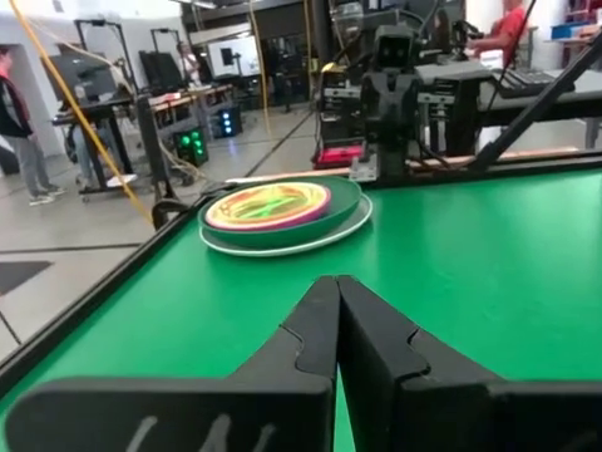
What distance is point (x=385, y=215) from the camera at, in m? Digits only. 0.606
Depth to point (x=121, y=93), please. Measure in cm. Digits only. 389.4
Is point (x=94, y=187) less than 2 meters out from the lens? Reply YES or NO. NO
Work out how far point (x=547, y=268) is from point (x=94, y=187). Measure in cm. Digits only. 499.5
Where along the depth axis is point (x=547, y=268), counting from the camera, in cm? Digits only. 41.0
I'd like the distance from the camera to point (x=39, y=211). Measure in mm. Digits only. 4454
